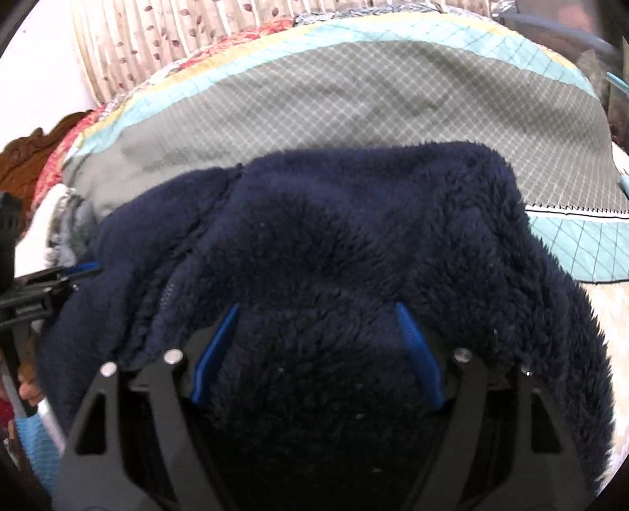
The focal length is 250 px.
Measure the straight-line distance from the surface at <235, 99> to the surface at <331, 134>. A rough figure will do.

About 14 centimetres.

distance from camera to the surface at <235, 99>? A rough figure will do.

About 27 centimetres.

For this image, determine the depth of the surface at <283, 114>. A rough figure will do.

About 26 centimetres.

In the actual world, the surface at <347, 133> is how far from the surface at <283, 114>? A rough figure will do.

About 8 centimetres.

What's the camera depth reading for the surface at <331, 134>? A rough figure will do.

About 26 centimetres.

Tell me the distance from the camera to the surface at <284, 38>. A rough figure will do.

About 24 centimetres.

